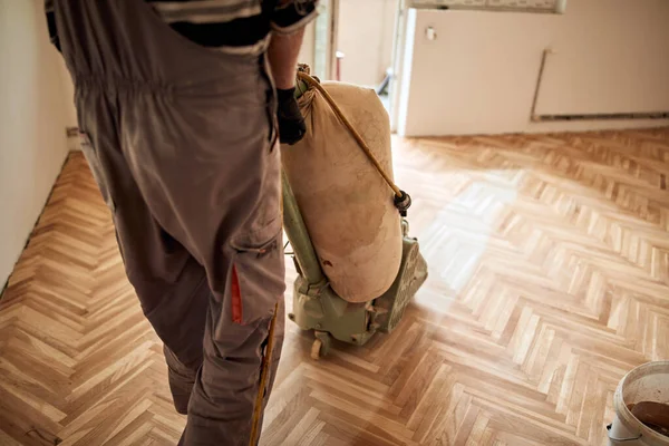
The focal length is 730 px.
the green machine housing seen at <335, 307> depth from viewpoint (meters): 2.36
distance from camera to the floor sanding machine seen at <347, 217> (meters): 2.12
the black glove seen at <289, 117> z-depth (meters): 1.66
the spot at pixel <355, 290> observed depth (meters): 2.29
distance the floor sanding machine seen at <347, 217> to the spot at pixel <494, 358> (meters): 0.78
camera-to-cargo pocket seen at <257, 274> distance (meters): 1.53
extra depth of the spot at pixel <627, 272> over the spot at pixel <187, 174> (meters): 1.69
